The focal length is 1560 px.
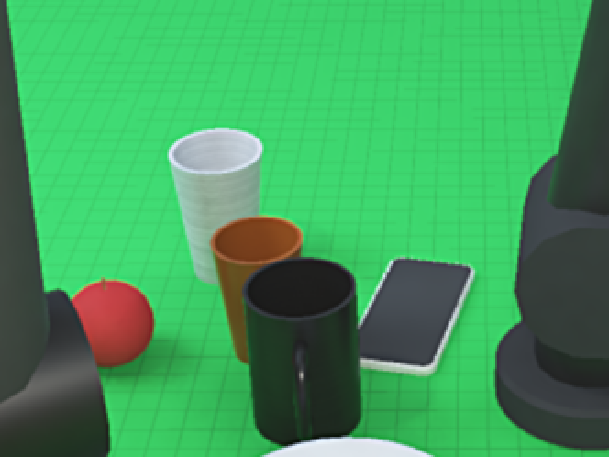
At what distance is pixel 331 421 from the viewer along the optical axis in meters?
1.094

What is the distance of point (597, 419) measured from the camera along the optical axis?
3.474 ft

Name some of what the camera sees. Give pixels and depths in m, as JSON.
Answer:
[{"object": "cup", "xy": [215, 191], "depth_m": 1.230}, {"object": "mug", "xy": [303, 353], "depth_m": 1.039}]

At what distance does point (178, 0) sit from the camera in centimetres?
179.9

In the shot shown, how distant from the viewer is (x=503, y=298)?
1.245 meters

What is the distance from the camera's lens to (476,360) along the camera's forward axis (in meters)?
1.176

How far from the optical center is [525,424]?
3.578ft

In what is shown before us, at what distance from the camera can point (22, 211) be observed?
74.9cm
